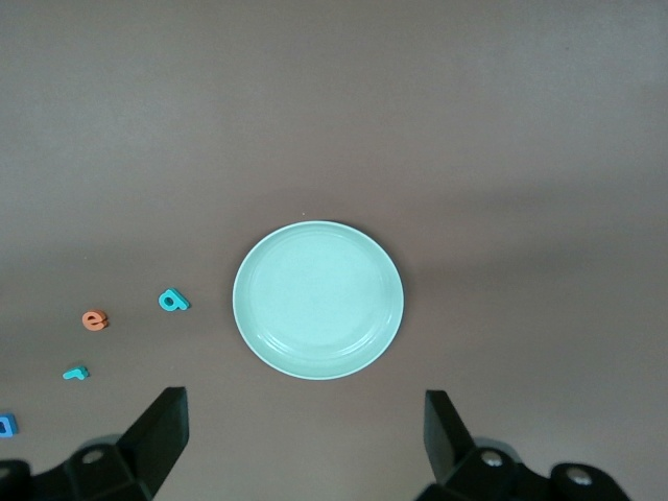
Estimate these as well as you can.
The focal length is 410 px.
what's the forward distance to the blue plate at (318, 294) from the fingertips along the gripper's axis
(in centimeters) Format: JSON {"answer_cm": 32.5}
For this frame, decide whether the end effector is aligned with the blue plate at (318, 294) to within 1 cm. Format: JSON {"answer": false}
